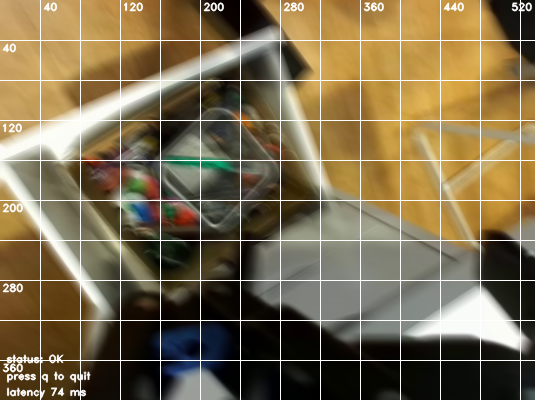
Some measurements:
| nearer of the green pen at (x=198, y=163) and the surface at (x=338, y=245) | The surface at (x=338, y=245). |
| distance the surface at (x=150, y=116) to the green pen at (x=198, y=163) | 78 mm. |
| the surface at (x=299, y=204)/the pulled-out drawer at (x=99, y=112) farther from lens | The surface at (x=299, y=204). |
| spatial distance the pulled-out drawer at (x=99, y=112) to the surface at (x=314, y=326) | 400 mm. |
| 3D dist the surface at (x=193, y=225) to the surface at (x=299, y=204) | 143 mm. |
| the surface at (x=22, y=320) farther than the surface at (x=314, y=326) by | 814 mm. |
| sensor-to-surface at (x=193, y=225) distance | 546 mm. |
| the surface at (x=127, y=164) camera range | 511 mm. |
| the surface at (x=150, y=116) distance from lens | 493 mm. |
